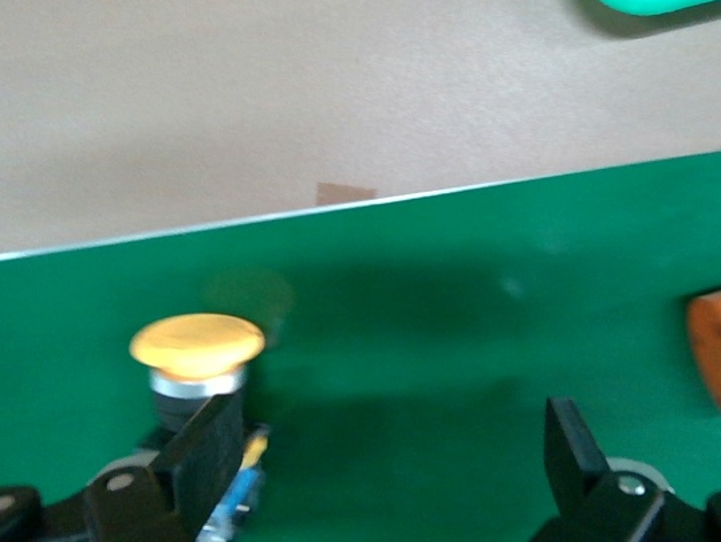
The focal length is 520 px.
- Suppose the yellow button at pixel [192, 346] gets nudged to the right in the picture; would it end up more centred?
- yes
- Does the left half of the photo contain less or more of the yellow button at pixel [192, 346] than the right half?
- more
